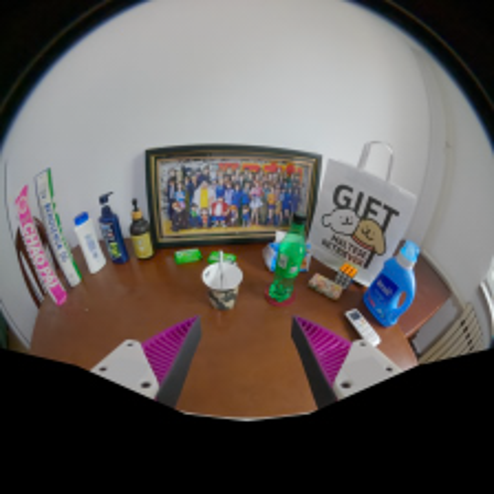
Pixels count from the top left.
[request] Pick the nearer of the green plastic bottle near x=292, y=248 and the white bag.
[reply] the green plastic bottle
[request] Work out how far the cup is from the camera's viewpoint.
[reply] 48.3 centimeters
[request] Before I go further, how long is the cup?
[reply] 11.6 centimeters
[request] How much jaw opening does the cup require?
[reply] 7.2 centimeters
